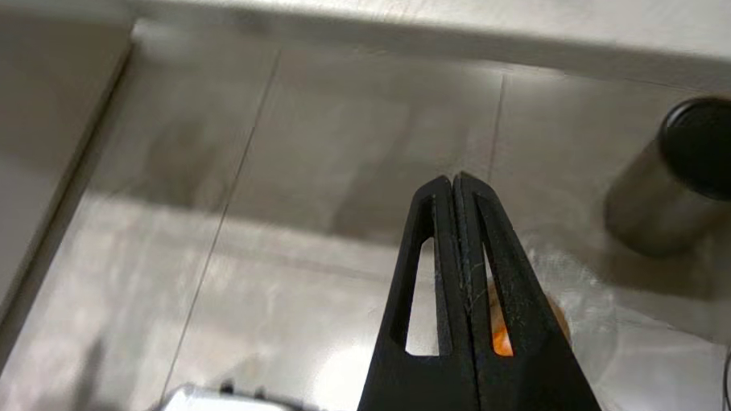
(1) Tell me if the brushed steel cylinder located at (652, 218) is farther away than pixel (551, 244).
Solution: no
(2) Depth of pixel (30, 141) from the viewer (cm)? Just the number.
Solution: 116
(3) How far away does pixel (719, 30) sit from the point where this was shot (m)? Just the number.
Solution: 0.32
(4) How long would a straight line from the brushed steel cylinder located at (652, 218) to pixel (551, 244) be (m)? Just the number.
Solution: 0.23
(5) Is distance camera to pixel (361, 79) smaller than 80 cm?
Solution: no
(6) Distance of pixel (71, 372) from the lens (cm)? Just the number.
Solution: 117
